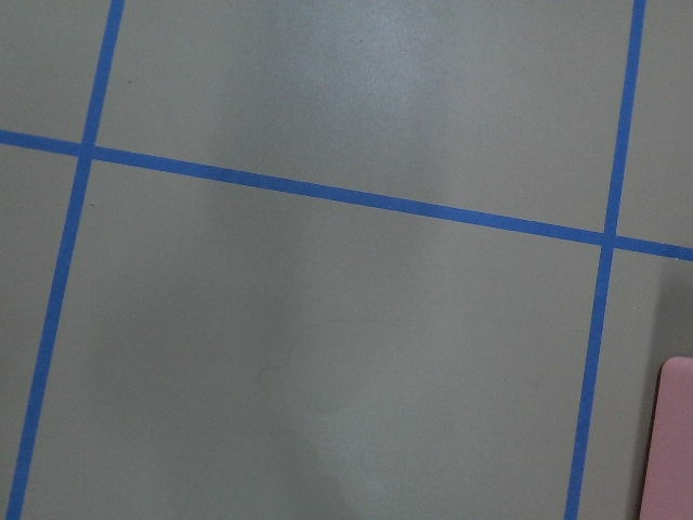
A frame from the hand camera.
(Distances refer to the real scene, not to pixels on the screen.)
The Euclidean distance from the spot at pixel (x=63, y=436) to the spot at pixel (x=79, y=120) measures 229 mm.
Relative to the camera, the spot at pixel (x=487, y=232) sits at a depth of 381 mm.
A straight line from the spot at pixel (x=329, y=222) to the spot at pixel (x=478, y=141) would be 130 mm long.
